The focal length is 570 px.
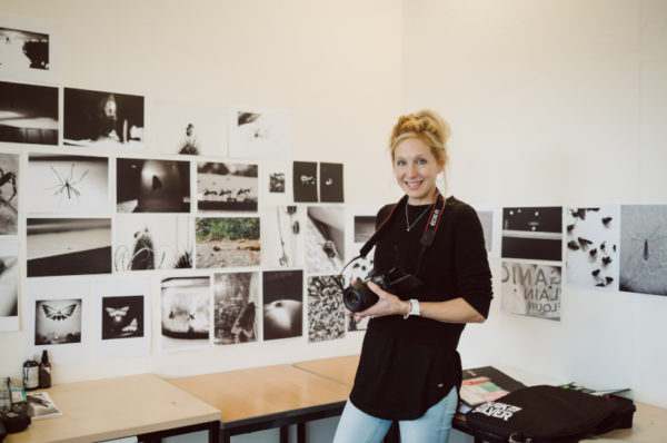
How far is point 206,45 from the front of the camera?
2.47 metres

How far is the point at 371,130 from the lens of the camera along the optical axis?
9.70 ft

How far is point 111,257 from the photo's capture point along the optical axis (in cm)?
225

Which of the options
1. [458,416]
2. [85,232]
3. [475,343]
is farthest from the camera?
[475,343]

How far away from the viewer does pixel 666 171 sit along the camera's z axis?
1882 millimetres

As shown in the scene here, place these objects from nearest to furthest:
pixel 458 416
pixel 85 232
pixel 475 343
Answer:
pixel 458 416 → pixel 85 232 → pixel 475 343

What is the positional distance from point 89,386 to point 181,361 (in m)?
0.39

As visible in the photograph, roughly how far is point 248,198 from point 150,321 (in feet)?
2.19

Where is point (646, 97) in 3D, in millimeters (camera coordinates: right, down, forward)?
(1065, -422, 1944)

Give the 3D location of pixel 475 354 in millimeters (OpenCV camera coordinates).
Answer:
(655, 614, 2641)

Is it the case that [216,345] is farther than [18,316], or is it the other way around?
[216,345]

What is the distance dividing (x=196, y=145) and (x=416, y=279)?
1.27 metres

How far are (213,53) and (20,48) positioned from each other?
75 centimetres

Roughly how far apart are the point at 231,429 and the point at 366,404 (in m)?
0.50

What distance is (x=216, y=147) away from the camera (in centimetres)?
249

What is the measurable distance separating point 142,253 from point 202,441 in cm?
87

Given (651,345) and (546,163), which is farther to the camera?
(546,163)

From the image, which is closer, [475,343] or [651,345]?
[651,345]

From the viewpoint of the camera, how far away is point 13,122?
81.8 inches

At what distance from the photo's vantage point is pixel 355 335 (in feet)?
9.53

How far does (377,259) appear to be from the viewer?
1801mm

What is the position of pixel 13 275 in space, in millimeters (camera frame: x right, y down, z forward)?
(-1156, 195, 2066)

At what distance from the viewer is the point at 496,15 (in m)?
2.52
